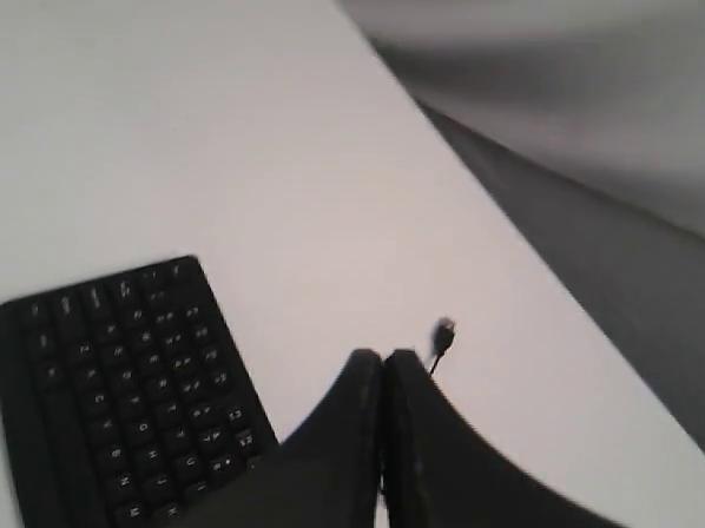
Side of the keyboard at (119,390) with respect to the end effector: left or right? left
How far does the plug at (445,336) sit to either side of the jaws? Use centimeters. 6.4 cm to the right
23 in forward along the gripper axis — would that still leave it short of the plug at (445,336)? nope
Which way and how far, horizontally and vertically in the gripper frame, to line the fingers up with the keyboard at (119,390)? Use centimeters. 16.8 cm to the left; 14.3 cm down
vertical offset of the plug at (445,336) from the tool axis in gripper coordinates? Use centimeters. 17.0 cm down
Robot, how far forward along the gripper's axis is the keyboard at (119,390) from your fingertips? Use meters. 0.233 m
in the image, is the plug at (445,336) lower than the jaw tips nope
